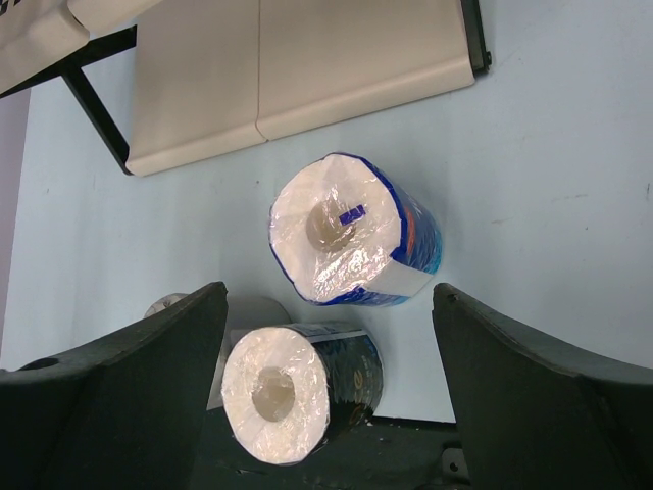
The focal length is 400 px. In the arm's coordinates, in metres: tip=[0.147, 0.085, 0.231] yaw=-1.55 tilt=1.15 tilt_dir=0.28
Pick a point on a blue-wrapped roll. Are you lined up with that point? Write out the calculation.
Blue-wrapped roll: pixel (351, 231)
Going straight down, the gripper lands at: (459, 310)
Error right in the image ~ -0.042 m
Error up in the image ~ 0.049 m
Image right, in the arm's axes = (cos(yaw), sin(yaw)) = (cos(-1.55), sin(-1.55)) = (0.021, -1.000)
Image up, in the arm's axes = (-sin(yaw), cos(yaw)) = (1.000, 0.021)
Move = error right * image right + error up * image up = -0.042 * (0.021, -1.000) + 0.049 * (1.000, 0.021) = (0.048, 0.043) m
Goal = tip + move = (0.147, 0.085) + (0.048, 0.043) = (0.195, 0.128) m
Length of the move = sqrt(0.048**2 + 0.043**2) = 0.064 m
Lined up (within 0.02 m)? 0.064 >= 0.02, so no
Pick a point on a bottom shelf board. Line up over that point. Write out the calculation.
Bottom shelf board: pixel (295, 70)
Going straight down, the gripper lands at: (459, 310)
Error right in the image ~ -0.148 m
Error up in the image ~ 0.255 m
Image right, in the arm's axes = (cos(yaw), sin(yaw)) = (cos(-1.55), sin(-1.55)) = (0.021, -1.000)
Image up, in the arm's axes = (-sin(yaw), cos(yaw)) = (1.000, 0.021)
Move = error right * image right + error up * image up = -0.148 * (0.021, -1.000) + 0.255 * (1.000, 0.021) = (0.252, 0.153) m
Goal = tip + move = (0.147, 0.085) + (0.252, 0.153) = (0.399, 0.238) m
Length of the move = sqrt(0.252**2 + 0.153**2) = 0.295 m
Lined up before the move (within 0.02 m)? 0.295 >= 0.02, so no
